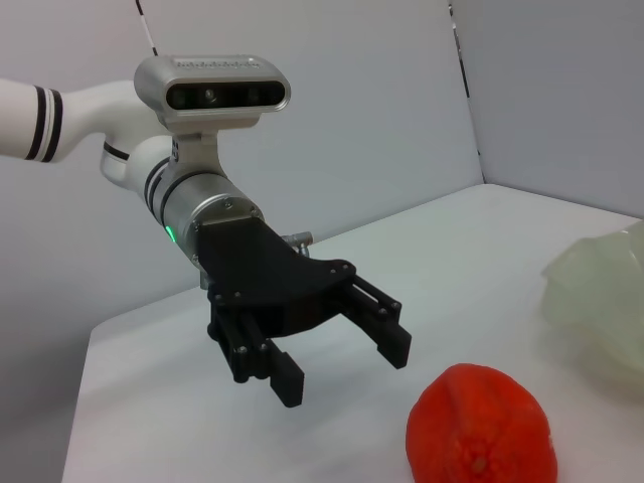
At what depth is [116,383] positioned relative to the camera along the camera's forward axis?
619 millimetres

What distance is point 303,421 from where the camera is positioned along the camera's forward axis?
1.523 ft

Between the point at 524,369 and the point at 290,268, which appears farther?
the point at 524,369

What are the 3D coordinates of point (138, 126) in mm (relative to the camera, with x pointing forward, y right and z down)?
(489, -152, -93)

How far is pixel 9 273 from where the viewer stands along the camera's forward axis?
78.0 centimetres

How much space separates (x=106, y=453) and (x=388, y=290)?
31.2cm

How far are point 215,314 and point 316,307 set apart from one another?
0.180 feet

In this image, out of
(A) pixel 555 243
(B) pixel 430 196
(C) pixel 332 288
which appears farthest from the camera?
(B) pixel 430 196

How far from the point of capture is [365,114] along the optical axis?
2.829 feet

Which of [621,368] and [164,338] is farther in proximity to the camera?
[164,338]

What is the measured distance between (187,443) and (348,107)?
20.81 inches

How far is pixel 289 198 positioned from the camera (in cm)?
86.5

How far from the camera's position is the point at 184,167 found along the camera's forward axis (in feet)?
1.375

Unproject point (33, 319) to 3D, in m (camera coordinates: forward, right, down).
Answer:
(0.801, -0.384, 0.099)

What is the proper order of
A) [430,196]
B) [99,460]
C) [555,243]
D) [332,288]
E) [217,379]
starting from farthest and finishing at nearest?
[430,196] > [555,243] > [217,379] > [99,460] > [332,288]

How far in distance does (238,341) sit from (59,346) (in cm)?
61.3

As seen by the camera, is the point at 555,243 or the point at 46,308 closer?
the point at 555,243

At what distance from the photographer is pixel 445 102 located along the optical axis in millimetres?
889

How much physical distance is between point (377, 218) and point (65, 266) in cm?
43.5

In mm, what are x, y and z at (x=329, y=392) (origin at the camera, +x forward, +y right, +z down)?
(492, 1, 121)

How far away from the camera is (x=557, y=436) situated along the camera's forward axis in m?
0.375

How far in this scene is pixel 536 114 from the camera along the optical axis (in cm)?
75.7

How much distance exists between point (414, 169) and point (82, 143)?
0.457 metres
